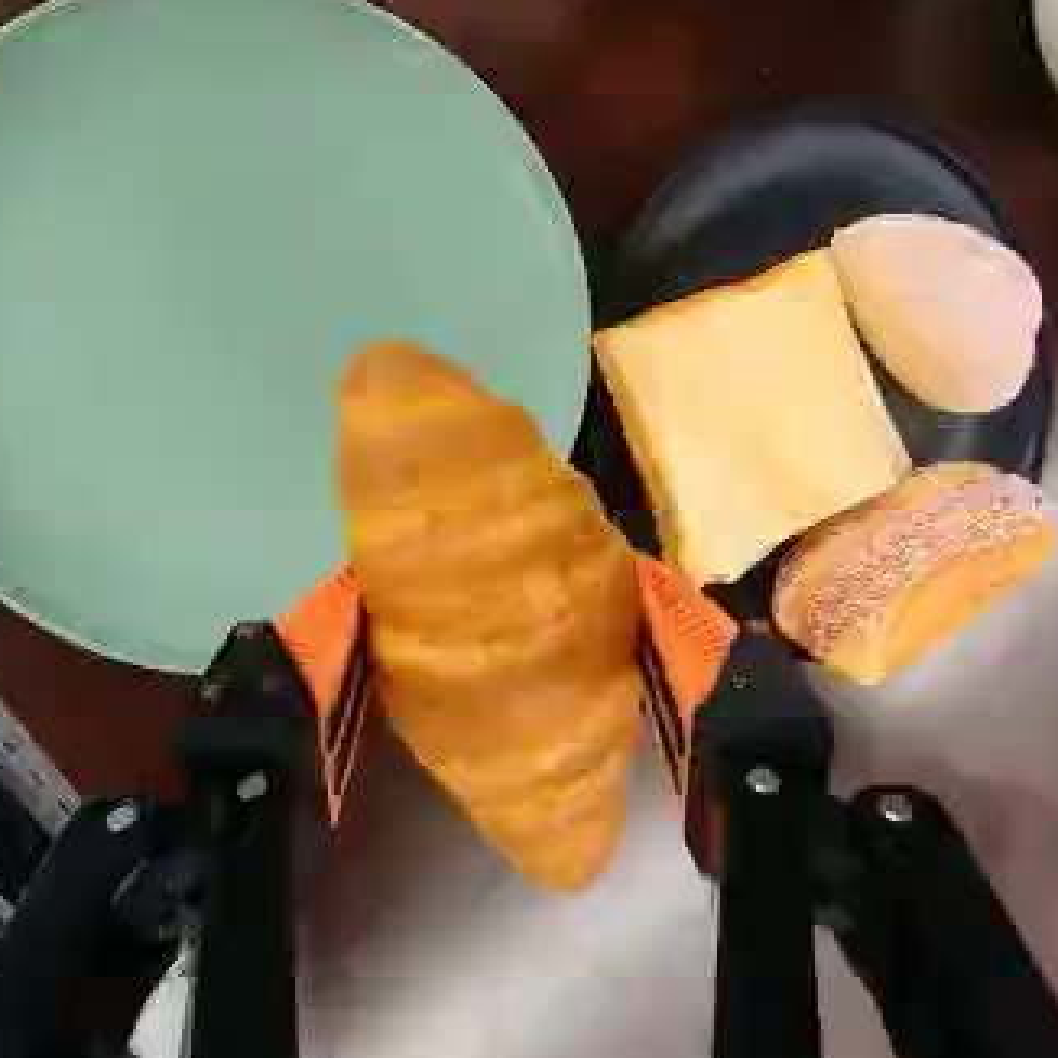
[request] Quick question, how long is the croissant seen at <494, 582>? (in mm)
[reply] approx. 126 mm
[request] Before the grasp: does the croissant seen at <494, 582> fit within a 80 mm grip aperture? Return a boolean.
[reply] true
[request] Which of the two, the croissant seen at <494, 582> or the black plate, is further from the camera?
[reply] the black plate
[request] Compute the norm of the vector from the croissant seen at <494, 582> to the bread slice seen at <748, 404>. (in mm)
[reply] approx. 196 mm
